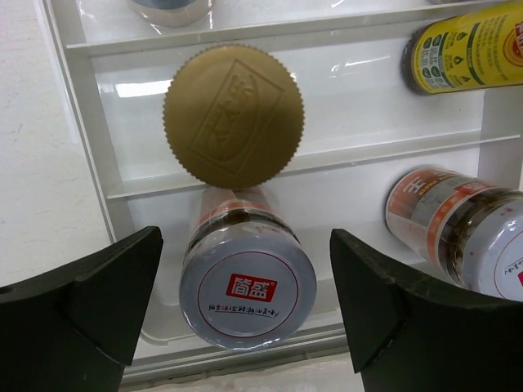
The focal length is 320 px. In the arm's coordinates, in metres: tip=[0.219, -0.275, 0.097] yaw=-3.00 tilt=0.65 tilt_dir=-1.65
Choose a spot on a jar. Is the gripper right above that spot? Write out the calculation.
Jar: pixel (248, 285)
Spot straight below the gripper: (243, 235)
Gap right in the picture ≈ 0.000 m
Gap up in the picture ≈ -0.016 m
Picture right, in the arm's axes = (cos(yaw), sin(yaw)) = (cos(-3.00), sin(-3.00)) = (-0.990, -0.141)
Picture up, in the arm's axes = (-sin(yaw), cos(yaw)) = (0.141, -0.990)
Move = gap right × picture right + gap up × picture up = 0.000 × (-0.990, -0.141) + (-0.016) × (0.141, -0.990) = (-0.002, 0.016) m
Goal = tip + move = (0.219, -0.275) + (-0.002, 0.016) = (0.217, -0.259) m
Distance to move = √((-0.002)² + 0.016²) = 0.016 m
Lined up (within 0.02 m)? 0.016 < 0.02, so yes
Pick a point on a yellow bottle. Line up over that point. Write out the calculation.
Yellow bottle: pixel (471, 51)
Spot straight below the gripper: (243, 235)
Gap right in the picture ≈ 0.116 m
Gap up in the picture ≈ 0.084 m
Picture right, in the arm's axes = (cos(yaw), sin(yaw)) = (cos(-3.00), sin(-3.00)) = (-0.990, -0.141)
Picture up, in the arm's axes = (-sin(yaw), cos(yaw)) = (0.141, -0.990)
Move = gap right × picture right + gap up × picture up = 0.116 × (-0.990, -0.141) + 0.084 × (0.141, -0.990) = (-0.103, -0.100) m
Goal = tip + move = (0.219, -0.275) + (-0.103, -0.100) = (0.116, -0.375) m
Distance to move = √((-0.103)² + (-0.100)²) = 0.144 m
Lined up before moving (within 0.02 m)? 0.144 ≥ 0.02, so no
